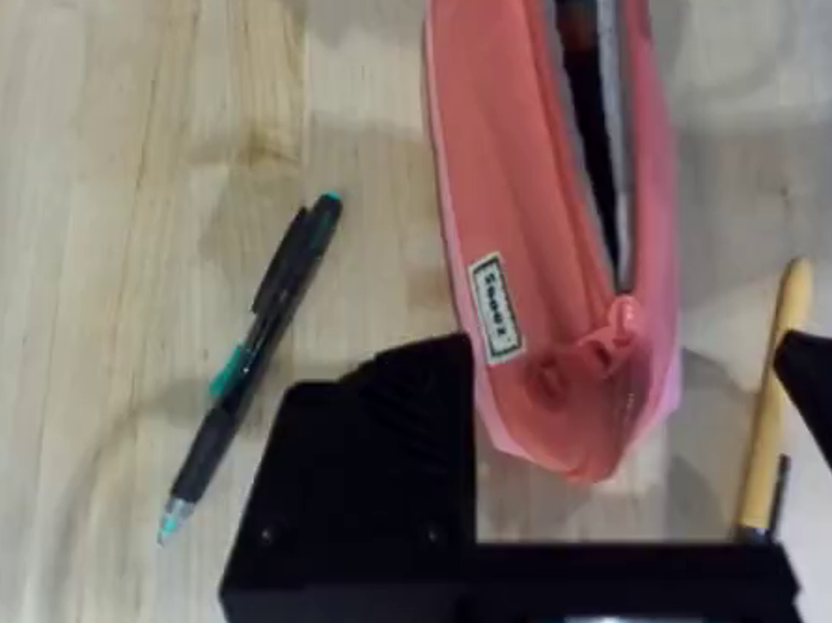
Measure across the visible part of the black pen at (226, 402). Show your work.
Physical size ≈ 14.6 cm
Endpoints: (158, 542), (328, 195)
Size in pixels = √((328 − 158)² + (542 − 195)²) = 386 px
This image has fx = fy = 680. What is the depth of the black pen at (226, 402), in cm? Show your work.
Distance from the camera = focal length × physical size ÷ size in pixels = 680 × 14.6 ÷ 386 = 25.7 cm
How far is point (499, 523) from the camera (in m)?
0.262
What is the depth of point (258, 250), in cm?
27.7
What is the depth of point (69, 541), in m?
0.249
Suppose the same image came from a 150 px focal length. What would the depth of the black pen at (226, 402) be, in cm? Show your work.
Distance from the camera = focal length × physical size ÷ size in pixels = 150 × 14.6 ÷ 386 = 5.7 cm
